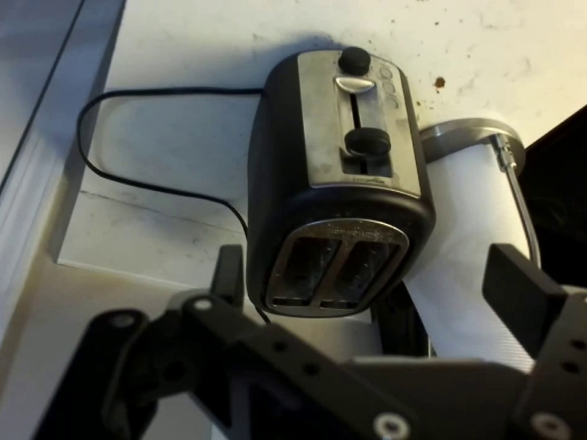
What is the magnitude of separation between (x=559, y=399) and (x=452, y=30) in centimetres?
41.7

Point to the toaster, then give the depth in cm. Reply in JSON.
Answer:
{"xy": [341, 205], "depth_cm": 33.6}

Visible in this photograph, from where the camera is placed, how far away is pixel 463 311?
0.454m

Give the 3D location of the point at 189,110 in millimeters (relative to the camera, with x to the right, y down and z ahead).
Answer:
(-114, -120, 489)

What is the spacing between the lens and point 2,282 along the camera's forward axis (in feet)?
1.709

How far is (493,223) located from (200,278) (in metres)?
0.377

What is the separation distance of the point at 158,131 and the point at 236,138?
8.9 cm

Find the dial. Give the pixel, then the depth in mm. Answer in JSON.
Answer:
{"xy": [354, 60], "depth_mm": 386}

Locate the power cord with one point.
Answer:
(183,91)

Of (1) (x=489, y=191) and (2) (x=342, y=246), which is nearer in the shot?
(2) (x=342, y=246)

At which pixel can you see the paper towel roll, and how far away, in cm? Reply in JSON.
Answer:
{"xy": [470, 244], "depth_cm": 47.3}

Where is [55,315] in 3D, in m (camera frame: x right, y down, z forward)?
(-0.283, 0.114, 0.526)

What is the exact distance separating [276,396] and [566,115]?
0.547 m

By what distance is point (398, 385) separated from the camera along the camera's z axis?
0.077 meters

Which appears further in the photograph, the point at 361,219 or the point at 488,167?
the point at 488,167

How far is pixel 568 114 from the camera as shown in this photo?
511mm

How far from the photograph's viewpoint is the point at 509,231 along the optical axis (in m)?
0.457

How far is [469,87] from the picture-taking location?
1.558 feet

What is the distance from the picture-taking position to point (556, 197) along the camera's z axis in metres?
1.147

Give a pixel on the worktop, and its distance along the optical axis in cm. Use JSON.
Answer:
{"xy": [195, 48], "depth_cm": 42.9}

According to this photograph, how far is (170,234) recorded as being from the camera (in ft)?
2.078

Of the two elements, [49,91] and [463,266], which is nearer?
[463,266]
